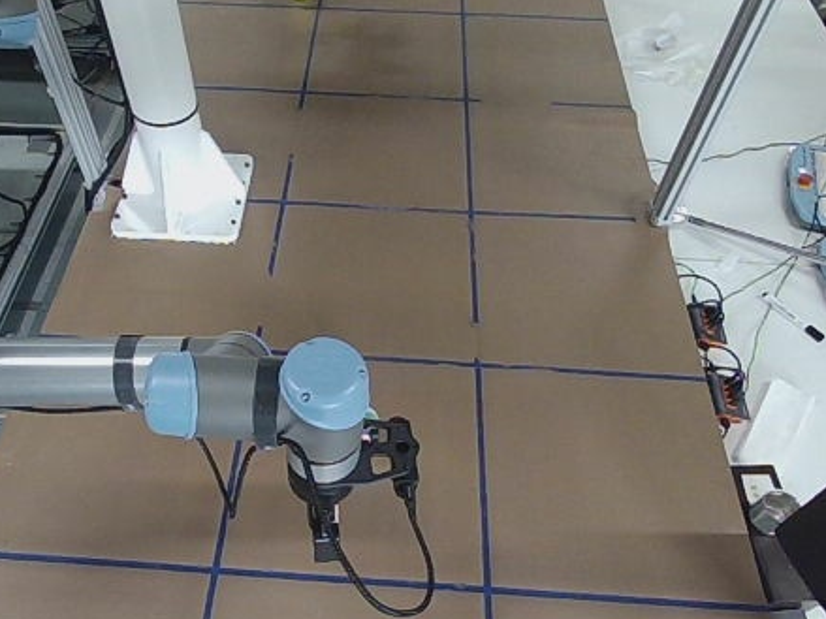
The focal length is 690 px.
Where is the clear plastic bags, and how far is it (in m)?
(661, 55), 1.954 m
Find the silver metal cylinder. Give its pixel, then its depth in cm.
(766, 514), 108.2 cm
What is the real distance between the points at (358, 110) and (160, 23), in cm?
65.5
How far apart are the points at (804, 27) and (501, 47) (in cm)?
102.5
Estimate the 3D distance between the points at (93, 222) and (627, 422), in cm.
111.0
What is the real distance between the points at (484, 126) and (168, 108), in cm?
76.8
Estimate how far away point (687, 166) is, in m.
1.294
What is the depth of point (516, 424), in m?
1.173
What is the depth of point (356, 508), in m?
1.080
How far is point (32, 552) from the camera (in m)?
1.039
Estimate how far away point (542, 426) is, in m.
1.171
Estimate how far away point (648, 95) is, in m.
1.891
